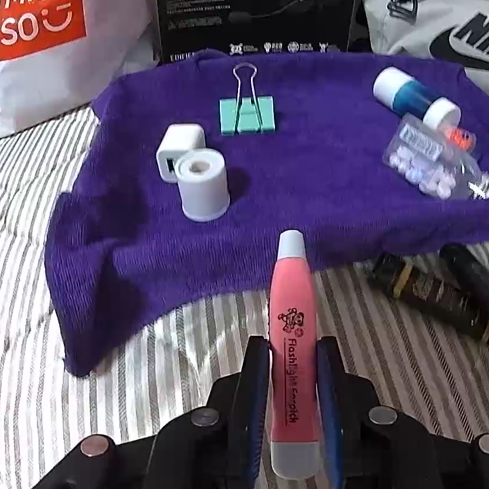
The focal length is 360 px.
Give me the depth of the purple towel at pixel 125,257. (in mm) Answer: 150
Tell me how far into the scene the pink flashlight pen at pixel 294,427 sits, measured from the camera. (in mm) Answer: 108
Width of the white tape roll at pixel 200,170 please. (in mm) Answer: 27
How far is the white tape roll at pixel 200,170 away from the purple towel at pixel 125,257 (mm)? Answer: 74
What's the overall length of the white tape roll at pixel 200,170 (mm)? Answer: 43
